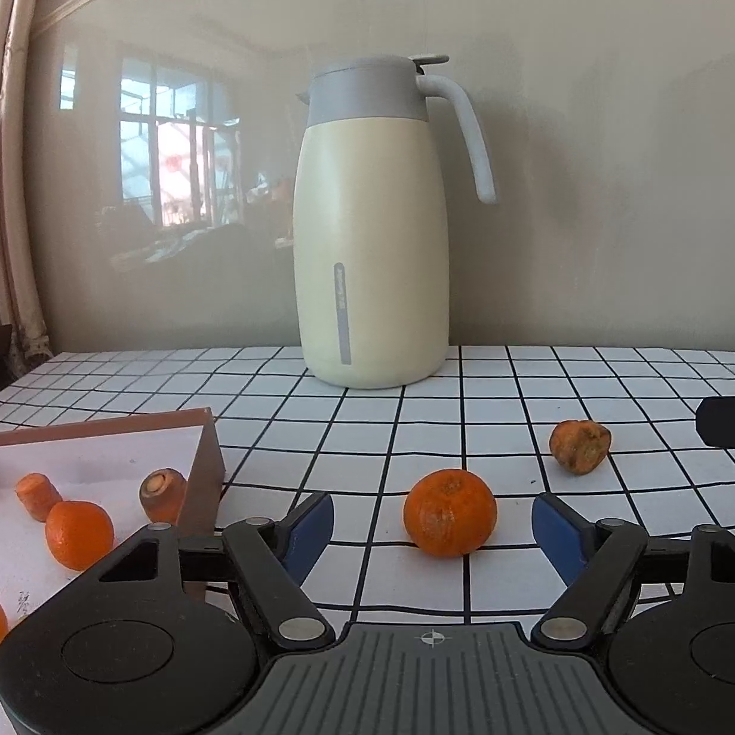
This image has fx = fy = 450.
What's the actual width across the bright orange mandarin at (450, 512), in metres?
0.043 metres

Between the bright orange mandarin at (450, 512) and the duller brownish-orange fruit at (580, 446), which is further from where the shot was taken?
the duller brownish-orange fruit

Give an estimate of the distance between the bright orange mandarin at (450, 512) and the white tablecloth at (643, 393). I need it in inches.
9.6 inches

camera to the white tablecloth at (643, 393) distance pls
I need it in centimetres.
35.2 centimetres

